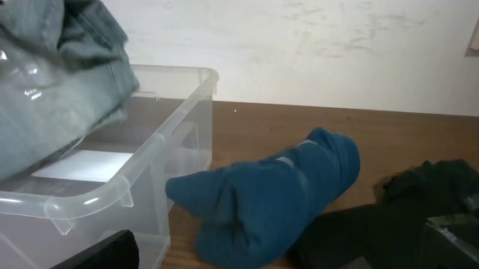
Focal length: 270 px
(1) Is the grey strip at column 357, row 267 less or more of a hazard to an arm working on the right side of the view than to one on the left?
Solution: more
(2) Suppose the planner mirrors the frame horizontally. Which side, right or left, holds the container at column 62, row 212?
Solution: right
(3) If the camera swivels sideways, in which direction, left or right, does the container at column 62, row 212 get centred before it is lost?
Solution: left
